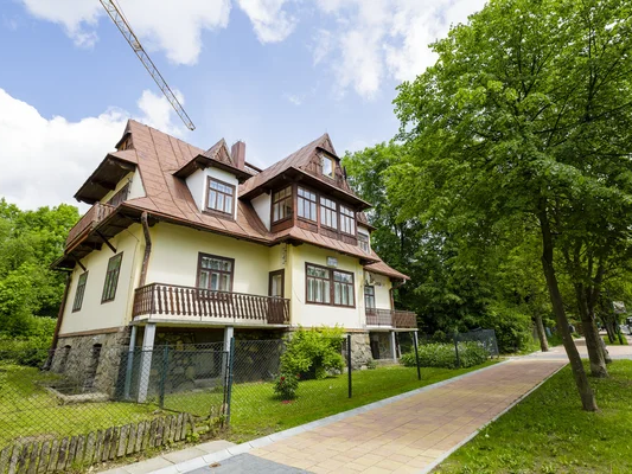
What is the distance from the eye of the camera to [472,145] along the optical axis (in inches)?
307

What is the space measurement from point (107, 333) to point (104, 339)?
258mm

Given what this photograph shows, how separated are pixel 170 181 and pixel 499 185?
11457 millimetres

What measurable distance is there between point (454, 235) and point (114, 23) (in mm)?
36576

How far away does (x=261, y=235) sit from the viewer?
1423 centimetres

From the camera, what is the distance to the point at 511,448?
511cm

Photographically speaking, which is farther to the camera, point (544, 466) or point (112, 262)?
point (112, 262)

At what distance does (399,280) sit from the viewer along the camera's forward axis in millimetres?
21561

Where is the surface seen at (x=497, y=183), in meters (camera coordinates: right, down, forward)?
(3.87, -1.15, 7.24)

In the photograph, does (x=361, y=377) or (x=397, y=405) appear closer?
(x=397, y=405)

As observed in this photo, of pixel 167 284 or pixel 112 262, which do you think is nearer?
pixel 167 284

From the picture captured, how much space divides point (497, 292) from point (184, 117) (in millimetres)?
33790

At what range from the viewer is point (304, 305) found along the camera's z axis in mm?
13984

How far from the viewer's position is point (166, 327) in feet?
37.9

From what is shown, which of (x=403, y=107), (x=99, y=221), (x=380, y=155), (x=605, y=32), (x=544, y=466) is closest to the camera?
(x=544, y=466)

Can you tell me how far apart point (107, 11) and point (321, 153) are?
90.3 feet

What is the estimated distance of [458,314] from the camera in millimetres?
24064

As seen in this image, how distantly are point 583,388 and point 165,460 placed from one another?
8.08 meters

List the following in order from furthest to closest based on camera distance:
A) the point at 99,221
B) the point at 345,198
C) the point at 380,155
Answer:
the point at 380,155 > the point at 345,198 > the point at 99,221

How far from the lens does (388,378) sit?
12.5 metres

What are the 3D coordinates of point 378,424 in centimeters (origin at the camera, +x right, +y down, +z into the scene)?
(124, 370, 671)

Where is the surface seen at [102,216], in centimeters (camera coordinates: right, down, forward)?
(-806, -78, 1301)

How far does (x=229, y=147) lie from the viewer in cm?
1548
